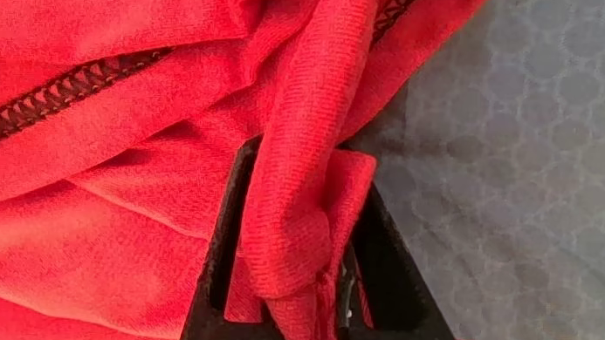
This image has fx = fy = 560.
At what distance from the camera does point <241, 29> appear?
about 102 mm
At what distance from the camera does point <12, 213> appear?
about 130 mm
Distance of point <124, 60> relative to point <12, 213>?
about 51 mm
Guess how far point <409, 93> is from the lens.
about 113 mm
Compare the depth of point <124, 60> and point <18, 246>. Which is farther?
point <18, 246>
